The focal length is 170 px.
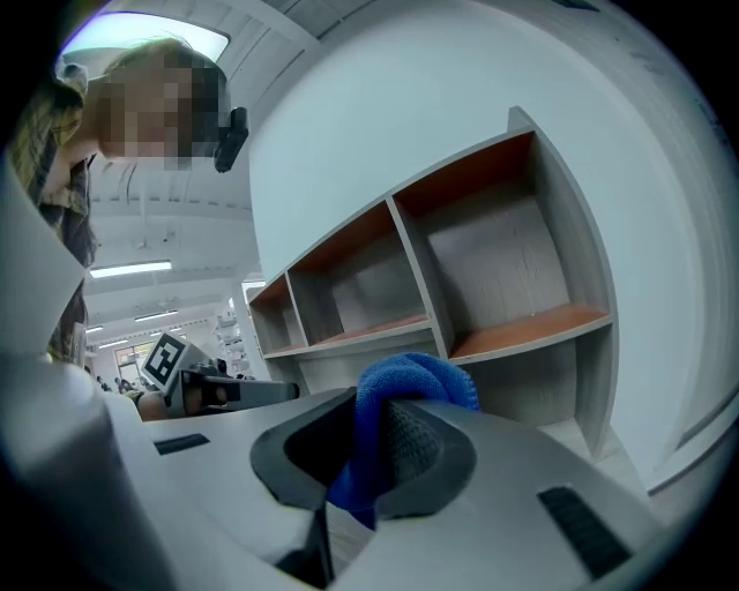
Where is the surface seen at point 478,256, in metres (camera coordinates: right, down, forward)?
(0.214, -0.083, 0.308)

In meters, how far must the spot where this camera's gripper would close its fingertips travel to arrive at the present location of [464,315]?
0.31

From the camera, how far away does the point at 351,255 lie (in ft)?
1.53

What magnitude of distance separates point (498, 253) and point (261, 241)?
90.3 cm

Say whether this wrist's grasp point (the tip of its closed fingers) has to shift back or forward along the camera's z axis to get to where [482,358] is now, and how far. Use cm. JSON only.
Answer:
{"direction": "forward", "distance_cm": 10.3}

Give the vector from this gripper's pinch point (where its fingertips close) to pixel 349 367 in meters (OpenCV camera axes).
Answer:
(-0.059, 0.163, 0.417)

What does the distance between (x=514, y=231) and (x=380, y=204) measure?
259 millimetres

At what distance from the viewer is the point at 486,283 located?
0.31 m

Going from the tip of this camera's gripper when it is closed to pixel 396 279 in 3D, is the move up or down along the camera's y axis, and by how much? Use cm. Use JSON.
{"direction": "up", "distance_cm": 9.8}

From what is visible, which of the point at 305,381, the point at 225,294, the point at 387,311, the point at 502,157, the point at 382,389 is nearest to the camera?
the point at 382,389

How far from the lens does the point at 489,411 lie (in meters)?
0.32

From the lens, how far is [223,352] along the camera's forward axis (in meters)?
3.21

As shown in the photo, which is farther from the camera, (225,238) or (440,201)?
(225,238)

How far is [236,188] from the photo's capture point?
4.980ft

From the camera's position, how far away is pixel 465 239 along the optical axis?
12.42 inches

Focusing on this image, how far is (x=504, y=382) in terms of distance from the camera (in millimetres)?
300

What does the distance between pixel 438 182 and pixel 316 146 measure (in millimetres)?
532

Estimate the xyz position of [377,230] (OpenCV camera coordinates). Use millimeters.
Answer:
(15, -150, 364)

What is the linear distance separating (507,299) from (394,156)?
1.387 feet

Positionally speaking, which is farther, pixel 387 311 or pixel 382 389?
pixel 387 311

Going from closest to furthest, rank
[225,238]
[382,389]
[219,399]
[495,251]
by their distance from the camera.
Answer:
[382,389] → [219,399] → [495,251] → [225,238]

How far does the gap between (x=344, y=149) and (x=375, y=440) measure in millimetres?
652

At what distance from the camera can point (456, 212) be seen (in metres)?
0.32

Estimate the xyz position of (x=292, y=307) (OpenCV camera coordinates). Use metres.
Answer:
(-0.300, 0.034, 0.641)

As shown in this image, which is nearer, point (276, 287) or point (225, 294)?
point (276, 287)

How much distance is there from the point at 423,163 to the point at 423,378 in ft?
1.45

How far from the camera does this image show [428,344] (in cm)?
37.6
